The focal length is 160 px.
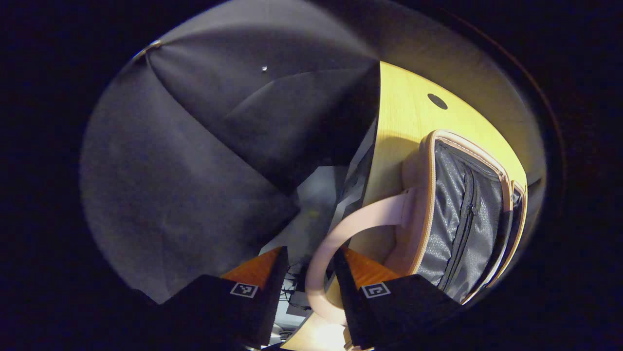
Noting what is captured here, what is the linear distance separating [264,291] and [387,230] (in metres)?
0.15

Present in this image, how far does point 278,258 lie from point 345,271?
0.178ft

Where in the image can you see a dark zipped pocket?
(469, 209)

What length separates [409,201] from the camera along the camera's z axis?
0.422ft

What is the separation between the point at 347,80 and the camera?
398 mm

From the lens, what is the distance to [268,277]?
78 millimetres

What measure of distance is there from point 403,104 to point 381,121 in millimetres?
91

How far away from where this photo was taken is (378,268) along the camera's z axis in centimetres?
8.7

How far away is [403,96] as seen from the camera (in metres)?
0.24

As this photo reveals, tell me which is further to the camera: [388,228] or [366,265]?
[388,228]

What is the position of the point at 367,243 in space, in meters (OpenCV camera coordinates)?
(0.059, 0.081, 0.155)

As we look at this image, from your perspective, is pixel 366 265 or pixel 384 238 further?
pixel 384 238

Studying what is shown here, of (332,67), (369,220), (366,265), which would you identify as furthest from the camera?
(332,67)

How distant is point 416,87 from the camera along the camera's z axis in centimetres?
25.3

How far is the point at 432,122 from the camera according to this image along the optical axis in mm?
219

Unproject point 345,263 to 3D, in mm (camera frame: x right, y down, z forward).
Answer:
(23, 72, 100)

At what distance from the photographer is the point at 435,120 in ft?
0.73

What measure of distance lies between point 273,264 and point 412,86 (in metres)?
0.44
